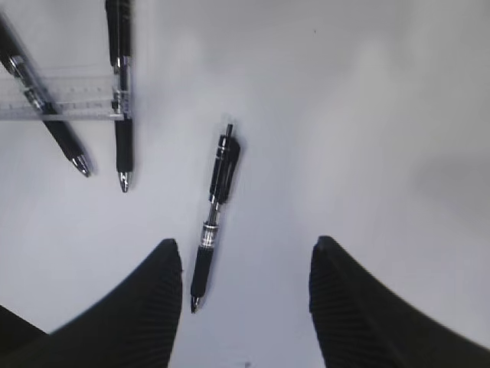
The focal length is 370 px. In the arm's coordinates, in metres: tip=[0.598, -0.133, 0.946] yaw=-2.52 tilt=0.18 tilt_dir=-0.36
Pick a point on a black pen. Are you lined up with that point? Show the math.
Black pen: at (215, 218)
Spot straight below the gripper: (260, 148)
Error right in the image: about -0.033 m
Error up in the image: about -0.051 m
Image right, in the arm's axes = (cos(yaw), sin(yaw)) = (cos(-2.52), sin(-2.52)) = (-0.813, -0.582)
Image up, in the arm's axes = (-sin(yaw), cos(yaw)) = (0.582, -0.813)
Move = error right * image right + error up * image up = -0.033 * (-0.813, -0.582) + (-0.051) * (0.582, -0.813) = (-0.003, 0.061) m
New position = tip + move = (0.598, -0.133) + (-0.003, 0.061) = (0.595, -0.072) m
Length of the move = sqrt((-0.003)^2 + 0.061^2) = 0.061 m
Lined up (within 0.02 m)? 0.061 >= 0.02, so no
